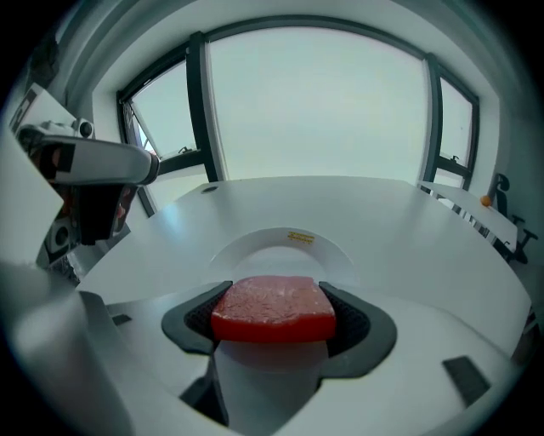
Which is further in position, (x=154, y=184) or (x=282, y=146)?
(x=154, y=184)

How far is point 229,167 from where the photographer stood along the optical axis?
2.464ft

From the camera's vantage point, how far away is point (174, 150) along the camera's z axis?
31.27 inches

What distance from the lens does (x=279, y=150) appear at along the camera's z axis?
634 mm

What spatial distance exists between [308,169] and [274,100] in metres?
0.391

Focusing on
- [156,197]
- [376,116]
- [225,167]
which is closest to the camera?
[376,116]

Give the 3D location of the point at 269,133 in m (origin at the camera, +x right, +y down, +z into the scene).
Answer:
(-0.019, -0.434, 0.594)

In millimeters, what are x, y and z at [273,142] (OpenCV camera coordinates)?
(3, -391, 616)

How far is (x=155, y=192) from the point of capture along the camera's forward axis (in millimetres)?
985

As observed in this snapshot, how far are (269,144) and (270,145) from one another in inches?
0.41

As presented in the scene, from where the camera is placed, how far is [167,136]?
748 millimetres

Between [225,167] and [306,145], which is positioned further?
[225,167]

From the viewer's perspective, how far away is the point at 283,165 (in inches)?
26.55

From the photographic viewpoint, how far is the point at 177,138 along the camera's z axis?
726 mm

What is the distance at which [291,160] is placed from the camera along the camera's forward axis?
0.645 meters

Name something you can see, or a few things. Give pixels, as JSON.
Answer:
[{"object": "round white plate", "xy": [280, 248]}]

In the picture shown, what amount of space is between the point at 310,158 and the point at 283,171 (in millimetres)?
163

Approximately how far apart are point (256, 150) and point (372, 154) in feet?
2.051
